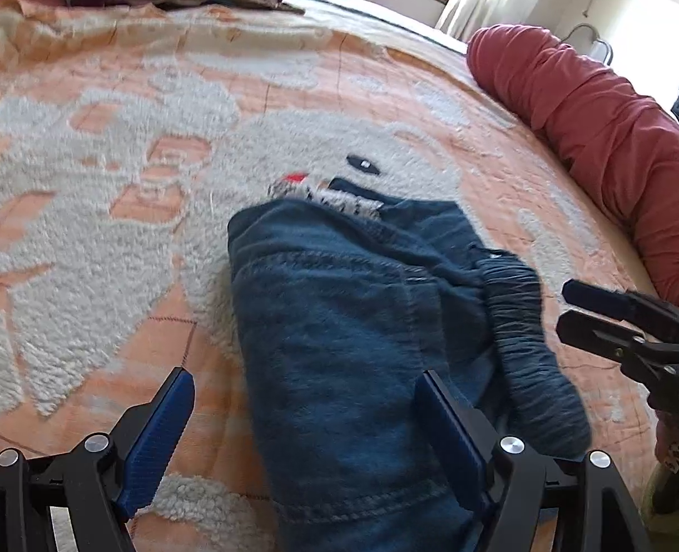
folded blue denim pants position in the image: (352, 354)
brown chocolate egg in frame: 0
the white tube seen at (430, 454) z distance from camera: no white tube in this image
